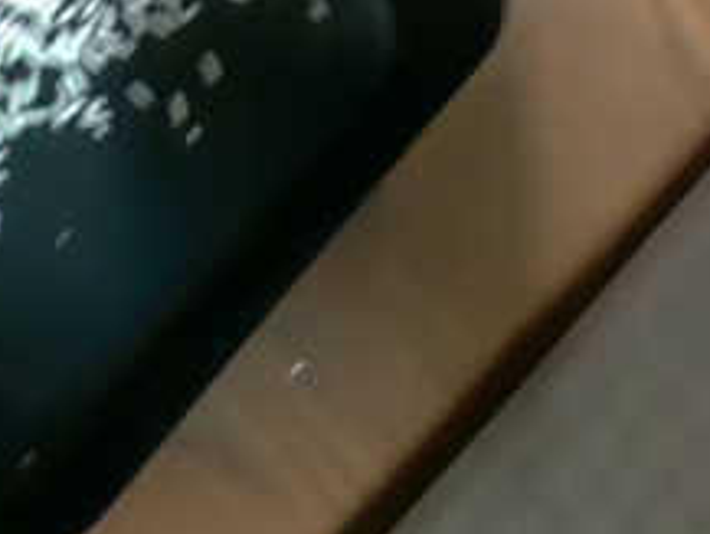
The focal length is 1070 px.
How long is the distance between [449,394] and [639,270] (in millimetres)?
72

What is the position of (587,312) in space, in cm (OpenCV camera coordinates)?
(6.4, 1.3, 29.9)

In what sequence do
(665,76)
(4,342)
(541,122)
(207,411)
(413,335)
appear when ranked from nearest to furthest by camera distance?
(4,342) < (207,411) < (413,335) < (541,122) < (665,76)

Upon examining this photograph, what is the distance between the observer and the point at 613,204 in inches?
12.65

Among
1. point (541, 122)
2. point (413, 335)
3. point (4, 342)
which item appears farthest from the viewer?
point (541, 122)

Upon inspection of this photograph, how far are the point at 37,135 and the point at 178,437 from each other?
0.08 metres

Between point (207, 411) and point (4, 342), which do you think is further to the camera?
point (207, 411)

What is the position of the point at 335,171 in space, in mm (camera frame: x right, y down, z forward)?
(-5, -24, 277)

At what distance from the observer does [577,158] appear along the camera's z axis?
317 mm

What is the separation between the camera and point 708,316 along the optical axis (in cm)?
33.0

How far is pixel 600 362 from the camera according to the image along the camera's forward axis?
31.1 cm

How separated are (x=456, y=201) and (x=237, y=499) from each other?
10.1cm

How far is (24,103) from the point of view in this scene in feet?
0.80

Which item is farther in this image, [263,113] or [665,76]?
[665,76]

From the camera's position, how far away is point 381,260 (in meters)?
0.28

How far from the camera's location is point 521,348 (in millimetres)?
301

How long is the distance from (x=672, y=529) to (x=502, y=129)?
0.13m

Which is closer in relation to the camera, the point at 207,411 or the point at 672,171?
the point at 207,411

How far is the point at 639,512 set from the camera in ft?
1.02

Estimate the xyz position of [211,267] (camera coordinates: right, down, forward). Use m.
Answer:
(-0.036, 0.000, 0.261)

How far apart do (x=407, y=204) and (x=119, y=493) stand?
109 mm

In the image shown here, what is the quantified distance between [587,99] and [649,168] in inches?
1.16

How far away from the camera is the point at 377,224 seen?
28.5 cm
